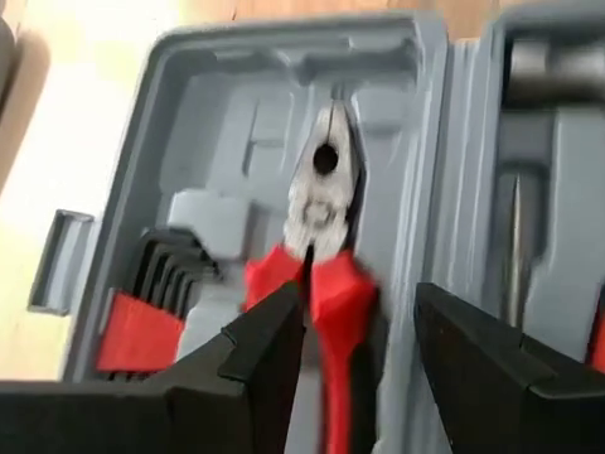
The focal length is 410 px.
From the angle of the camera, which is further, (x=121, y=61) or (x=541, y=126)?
(x=121, y=61)

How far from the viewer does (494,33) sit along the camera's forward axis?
130 millimetres

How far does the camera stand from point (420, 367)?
113 mm

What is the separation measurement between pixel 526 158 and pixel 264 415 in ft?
0.36

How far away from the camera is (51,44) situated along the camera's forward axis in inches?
9.46

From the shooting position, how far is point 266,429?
68mm

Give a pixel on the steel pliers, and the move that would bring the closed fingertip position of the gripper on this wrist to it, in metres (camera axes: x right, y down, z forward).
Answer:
(324, 240), offset (-0.008, -0.016, 0.027)

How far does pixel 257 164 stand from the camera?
0.535 feet

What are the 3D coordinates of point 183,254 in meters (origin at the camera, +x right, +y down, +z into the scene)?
(-0.044, 0.010, 0.152)

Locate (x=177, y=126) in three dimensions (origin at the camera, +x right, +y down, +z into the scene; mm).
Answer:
(-55, -44, 181)

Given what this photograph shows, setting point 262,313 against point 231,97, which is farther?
point 231,97

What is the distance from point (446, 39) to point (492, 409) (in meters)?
0.12

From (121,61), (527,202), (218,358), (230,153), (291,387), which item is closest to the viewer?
(218,358)

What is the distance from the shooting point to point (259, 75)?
17.2 cm

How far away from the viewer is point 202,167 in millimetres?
172

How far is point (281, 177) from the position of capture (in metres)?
0.16

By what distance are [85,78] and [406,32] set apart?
0.569 ft

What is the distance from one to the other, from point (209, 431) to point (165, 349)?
110 mm
